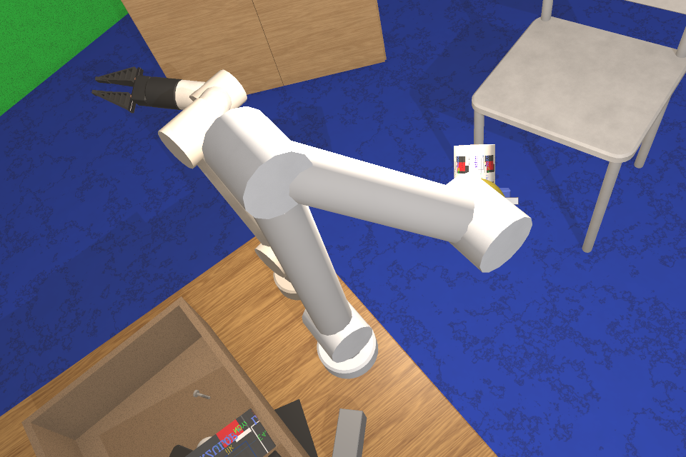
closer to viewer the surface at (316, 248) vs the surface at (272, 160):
The surface at (272, 160)
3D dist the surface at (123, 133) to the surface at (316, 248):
2.07 metres
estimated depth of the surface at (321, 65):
2.33 metres
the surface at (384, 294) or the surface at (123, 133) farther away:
The surface at (123, 133)
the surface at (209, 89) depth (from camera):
0.95 metres
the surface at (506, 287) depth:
1.69 metres
